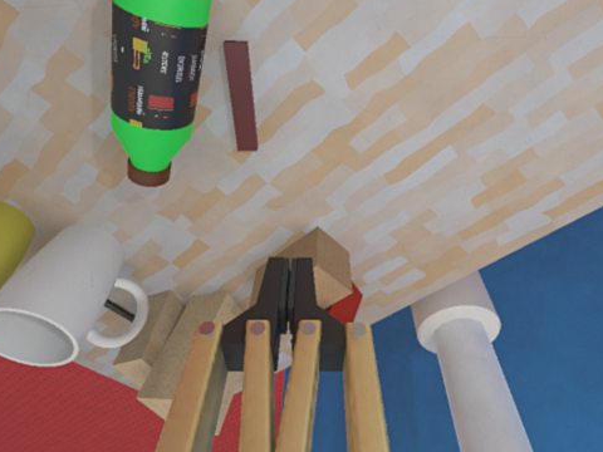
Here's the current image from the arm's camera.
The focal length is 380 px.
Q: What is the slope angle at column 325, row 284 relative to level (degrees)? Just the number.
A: 0
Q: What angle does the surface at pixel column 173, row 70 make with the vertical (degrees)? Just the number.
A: 52
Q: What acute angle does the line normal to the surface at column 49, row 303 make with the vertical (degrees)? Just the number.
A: 89
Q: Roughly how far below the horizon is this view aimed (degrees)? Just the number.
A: 50
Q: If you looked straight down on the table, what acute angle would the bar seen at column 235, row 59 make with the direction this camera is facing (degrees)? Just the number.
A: 5
